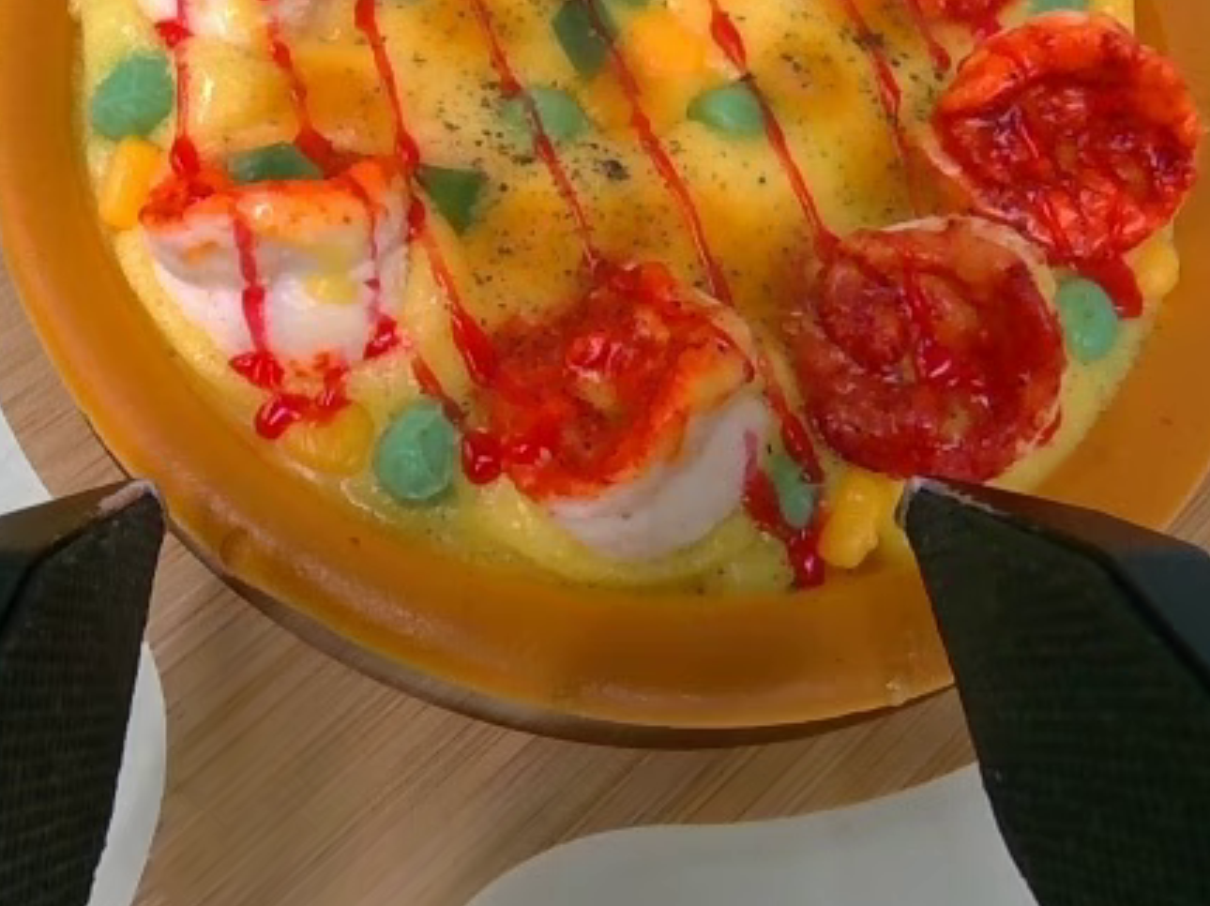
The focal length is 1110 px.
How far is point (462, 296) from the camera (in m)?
0.130
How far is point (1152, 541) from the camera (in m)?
0.077
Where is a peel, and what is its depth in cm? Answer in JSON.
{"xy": [395, 853], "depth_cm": 12.9}
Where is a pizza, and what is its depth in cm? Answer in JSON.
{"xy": [623, 99], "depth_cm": 14.5}
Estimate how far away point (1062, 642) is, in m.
0.078
